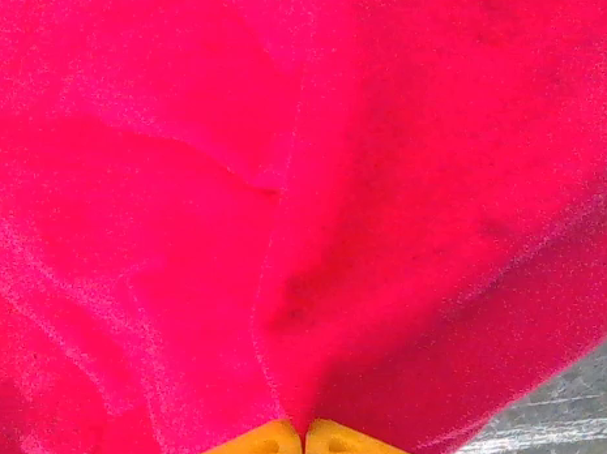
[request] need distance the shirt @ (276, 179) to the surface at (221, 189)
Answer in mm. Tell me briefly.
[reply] Estimated: 30 millimetres.
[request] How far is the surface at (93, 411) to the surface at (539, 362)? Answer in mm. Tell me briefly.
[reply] 230 millimetres
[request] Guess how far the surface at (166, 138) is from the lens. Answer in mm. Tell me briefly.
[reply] Maybe 231 millimetres.
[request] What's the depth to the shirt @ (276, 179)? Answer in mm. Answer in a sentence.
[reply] I'd say 207 millimetres.
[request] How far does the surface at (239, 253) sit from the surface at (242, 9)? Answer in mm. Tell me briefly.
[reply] Roughly 101 millimetres in a straight line.
